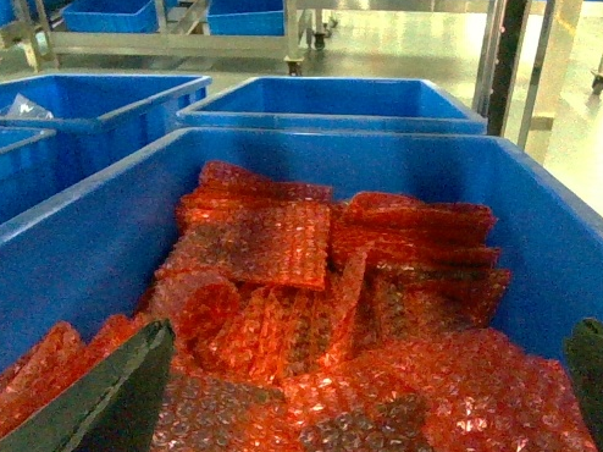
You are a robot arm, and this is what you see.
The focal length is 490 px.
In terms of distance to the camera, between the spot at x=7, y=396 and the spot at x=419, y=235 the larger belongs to the spot at x=419, y=235.
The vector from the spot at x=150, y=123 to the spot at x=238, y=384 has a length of 21.6 in.
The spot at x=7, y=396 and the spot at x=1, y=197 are 11.3 in apart.
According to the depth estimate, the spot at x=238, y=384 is 10.8 in from the camera.
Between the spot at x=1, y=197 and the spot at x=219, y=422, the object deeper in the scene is the spot at x=1, y=197.
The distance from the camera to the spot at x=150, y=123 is 28.8 in.
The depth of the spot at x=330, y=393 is 10.4 in.
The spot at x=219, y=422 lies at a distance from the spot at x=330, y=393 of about 2.4 in.
